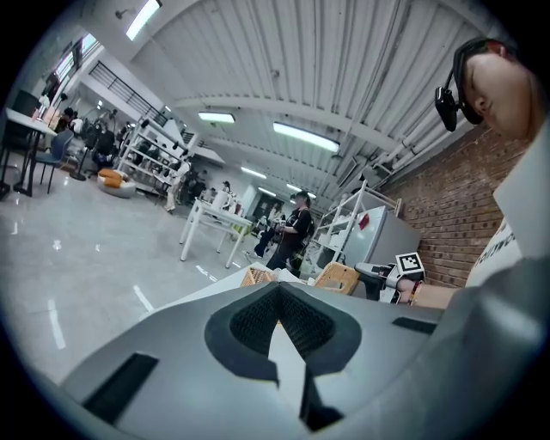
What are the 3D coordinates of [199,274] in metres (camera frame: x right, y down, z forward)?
(-0.958, 0.700, 1.396)

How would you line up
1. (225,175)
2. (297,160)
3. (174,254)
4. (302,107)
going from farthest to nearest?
(225,175) → (297,160) → (302,107) → (174,254)

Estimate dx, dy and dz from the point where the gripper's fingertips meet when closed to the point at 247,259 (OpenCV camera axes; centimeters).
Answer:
(-65.0, 82.0, 254.3)

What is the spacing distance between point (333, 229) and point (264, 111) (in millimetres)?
2880

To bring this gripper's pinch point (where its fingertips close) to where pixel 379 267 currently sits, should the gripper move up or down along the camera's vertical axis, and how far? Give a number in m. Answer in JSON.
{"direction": "down", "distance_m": 0.083}

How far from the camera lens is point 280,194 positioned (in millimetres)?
4741

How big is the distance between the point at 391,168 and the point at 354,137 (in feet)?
2.783

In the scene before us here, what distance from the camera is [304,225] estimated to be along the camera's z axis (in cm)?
165.3

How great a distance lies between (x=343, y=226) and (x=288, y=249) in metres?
1.091

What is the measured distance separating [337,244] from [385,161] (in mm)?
1521

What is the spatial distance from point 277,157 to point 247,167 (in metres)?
1.364

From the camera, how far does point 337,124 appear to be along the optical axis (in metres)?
1.657

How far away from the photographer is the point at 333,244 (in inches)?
79.70

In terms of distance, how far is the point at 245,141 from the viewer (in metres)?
3.839

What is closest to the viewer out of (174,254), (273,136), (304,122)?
(174,254)

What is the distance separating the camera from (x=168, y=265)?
120.6 cm

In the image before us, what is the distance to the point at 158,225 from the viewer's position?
1.845m

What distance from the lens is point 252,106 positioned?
6.502 ft

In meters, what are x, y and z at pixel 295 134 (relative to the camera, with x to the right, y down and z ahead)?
(0.317, -1.482, 2.055)

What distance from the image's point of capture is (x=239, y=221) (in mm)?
1805

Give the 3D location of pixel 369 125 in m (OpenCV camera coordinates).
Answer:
(1.442, -1.439, 1.511)

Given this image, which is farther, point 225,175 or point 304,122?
point 225,175

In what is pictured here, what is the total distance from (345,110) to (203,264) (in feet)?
10.172

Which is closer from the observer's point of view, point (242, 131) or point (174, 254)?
point (174, 254)

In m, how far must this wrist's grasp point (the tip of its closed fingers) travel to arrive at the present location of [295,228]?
1.542

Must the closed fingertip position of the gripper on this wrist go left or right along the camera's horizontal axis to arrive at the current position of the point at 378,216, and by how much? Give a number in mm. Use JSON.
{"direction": "right", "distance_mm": 905}

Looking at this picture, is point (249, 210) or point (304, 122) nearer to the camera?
point (304, 122)
